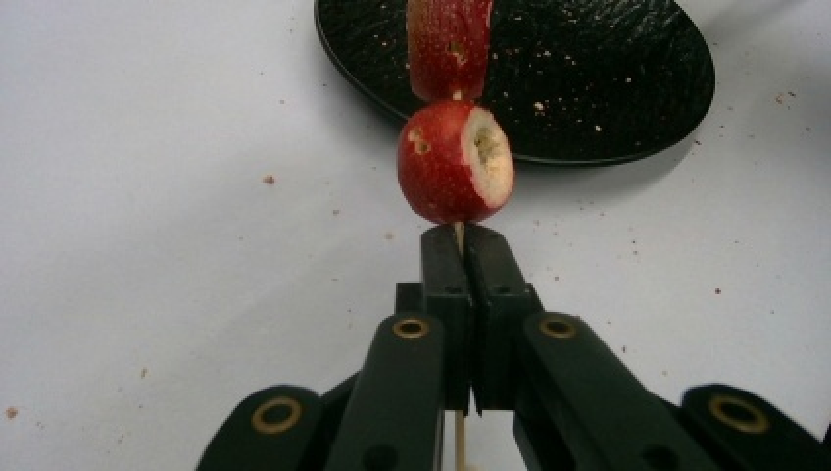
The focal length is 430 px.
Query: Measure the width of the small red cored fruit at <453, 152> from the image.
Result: 2.4 centimetres
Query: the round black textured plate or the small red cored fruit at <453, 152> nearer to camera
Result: the small red cored fruit
